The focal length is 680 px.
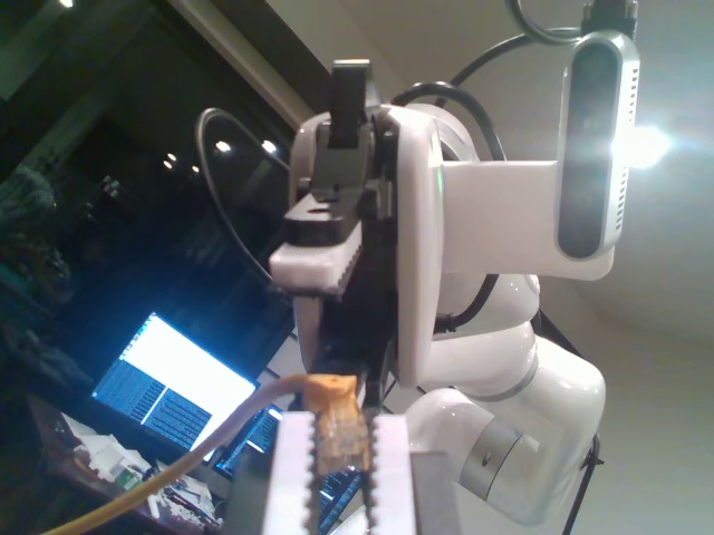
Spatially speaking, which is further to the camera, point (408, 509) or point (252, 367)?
point (252, 367)

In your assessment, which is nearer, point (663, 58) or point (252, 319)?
point (663, 58)

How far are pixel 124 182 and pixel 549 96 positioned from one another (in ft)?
5.28

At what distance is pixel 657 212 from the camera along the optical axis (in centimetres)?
262.4

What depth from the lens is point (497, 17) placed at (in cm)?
201.7

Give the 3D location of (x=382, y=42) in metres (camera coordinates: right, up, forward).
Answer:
(0.085, 0.818, 2.434)

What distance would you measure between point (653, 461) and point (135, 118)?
2.73 m

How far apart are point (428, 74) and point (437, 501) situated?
245.3 cm

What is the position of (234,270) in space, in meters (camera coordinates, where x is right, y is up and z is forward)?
(-0.529, 0.011, 2.916)

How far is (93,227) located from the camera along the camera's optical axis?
103.47 inches

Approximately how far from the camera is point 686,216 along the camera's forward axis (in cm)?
255.3

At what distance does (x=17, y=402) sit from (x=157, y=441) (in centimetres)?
45.5

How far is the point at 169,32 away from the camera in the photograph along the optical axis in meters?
2.63

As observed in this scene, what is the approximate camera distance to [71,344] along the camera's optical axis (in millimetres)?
2575

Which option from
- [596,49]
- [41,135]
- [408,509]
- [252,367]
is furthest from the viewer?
[252,367]

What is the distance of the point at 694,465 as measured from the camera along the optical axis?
308.3 centimetres

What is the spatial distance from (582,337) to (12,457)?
2.89 meters

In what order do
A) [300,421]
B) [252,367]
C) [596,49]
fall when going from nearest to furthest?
[300,421] → [596,49] → [252,367]

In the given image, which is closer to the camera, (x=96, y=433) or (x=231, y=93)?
(x=96, y=433)

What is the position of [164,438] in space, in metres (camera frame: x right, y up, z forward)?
(-0.619, -0.530, 2.187)

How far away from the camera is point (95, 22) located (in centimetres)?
245.0

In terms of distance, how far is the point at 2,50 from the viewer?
2315mm

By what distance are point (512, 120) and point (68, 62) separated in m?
1.60
